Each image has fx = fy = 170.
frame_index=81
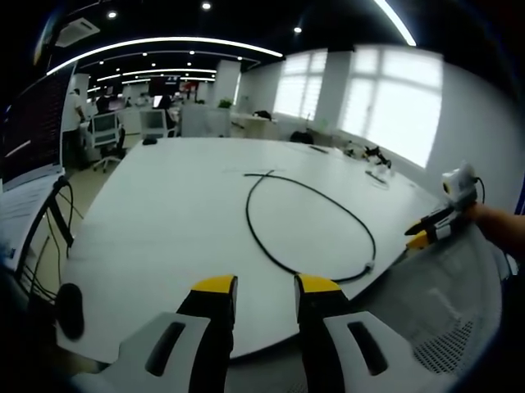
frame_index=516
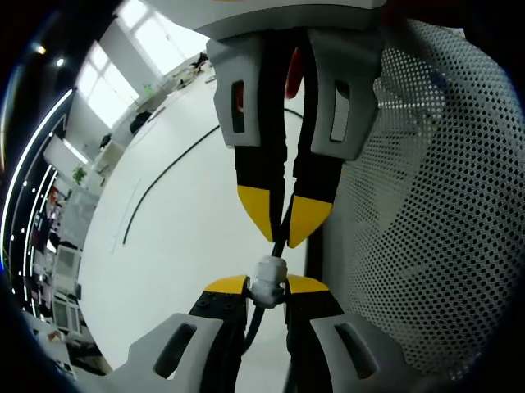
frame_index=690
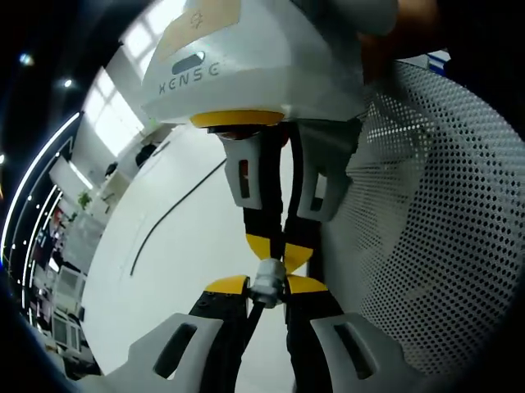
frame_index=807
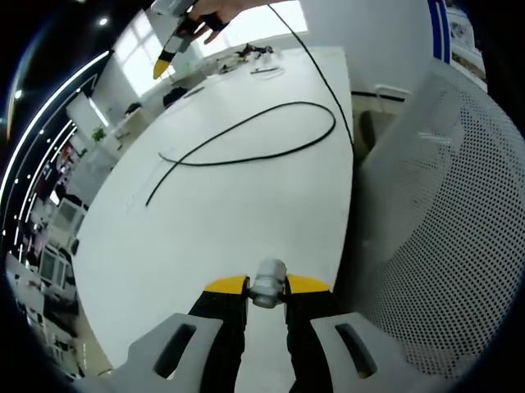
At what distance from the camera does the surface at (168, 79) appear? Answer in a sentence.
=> The surface at (168, 79) is at a depth of 8 feet.
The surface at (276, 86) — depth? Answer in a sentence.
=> Relative to the camera, the surface at (276, 86) sits at a depth of 2 feet.
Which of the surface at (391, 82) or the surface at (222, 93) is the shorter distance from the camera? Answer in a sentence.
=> Between the surface at (222, 93) and the surface at (391, 82), the nearer to the camera turns out to be the surface at (222, 93).
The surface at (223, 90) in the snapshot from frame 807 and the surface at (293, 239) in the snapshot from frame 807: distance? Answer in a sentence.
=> A straight line from the surface at (223, 90) in the snapshot from frame 807 to the surface at (293, 239) in the snapshot from frame 807 would be 3 feet long.
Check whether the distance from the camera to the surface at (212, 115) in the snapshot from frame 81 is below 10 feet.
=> yes
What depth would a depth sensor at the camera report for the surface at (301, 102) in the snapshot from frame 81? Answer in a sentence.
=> The camera is separated from the surface at (301, 102) in the snapshot from frame 81 by 11 feet.
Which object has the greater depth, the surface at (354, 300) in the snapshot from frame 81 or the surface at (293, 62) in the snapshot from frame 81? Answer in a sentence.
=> Out of the surface at (354, 300) in the snapshot from frame 81 and the surface at (293, 62) in the snapshot from frame 81, the one further from the camera is the surface at (293, 62) in the snapshot from frame 81.
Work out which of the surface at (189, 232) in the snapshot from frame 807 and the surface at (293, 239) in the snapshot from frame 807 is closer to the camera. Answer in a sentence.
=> Looking at the surface at (189, 232) in the snapshot from frame 807 and the surface at (293, 239) in the snapshot from frame 807, what sits nearer the lens is the surface at (293, 239) in the snapshot from frame 807.
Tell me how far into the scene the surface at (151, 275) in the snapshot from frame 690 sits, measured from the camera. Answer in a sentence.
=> The distance between the lens and the surface at (151, 275) in the snapshot from frame 690 is 1 foot.
